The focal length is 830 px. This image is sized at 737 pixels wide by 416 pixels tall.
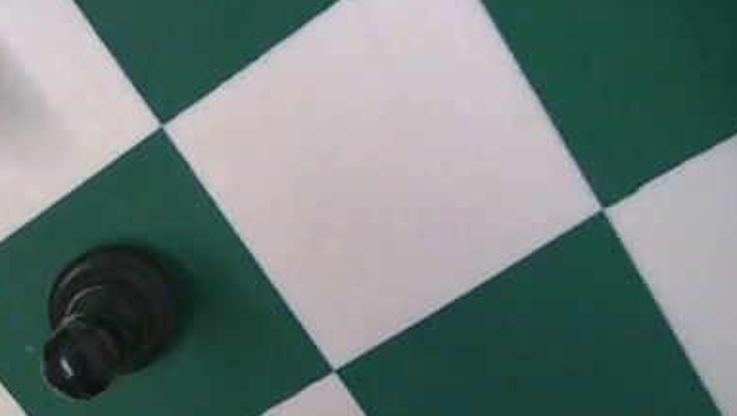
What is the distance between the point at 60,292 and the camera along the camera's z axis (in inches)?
3.68

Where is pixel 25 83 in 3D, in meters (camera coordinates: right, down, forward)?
(-0.040, -0.015, 0.093)

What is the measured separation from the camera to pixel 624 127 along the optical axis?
10.2 cm

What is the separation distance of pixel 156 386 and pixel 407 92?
1.87 inches

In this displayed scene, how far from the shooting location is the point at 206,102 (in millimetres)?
96

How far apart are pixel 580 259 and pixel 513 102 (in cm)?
2.1

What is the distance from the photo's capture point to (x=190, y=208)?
0.098 meters

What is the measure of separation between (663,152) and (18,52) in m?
0.075

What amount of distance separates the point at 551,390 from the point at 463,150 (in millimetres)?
33

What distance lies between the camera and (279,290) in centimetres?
10.1

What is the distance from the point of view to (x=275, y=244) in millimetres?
100

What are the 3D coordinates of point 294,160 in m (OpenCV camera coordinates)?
(-0.009, -0.006, 0.099)

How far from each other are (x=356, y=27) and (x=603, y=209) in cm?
3.6

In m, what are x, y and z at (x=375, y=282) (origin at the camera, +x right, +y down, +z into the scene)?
(0.001, 0.009, 0.102)

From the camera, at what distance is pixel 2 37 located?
0.302ft

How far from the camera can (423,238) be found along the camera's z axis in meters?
0.102

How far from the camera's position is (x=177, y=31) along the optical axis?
0.094 meters
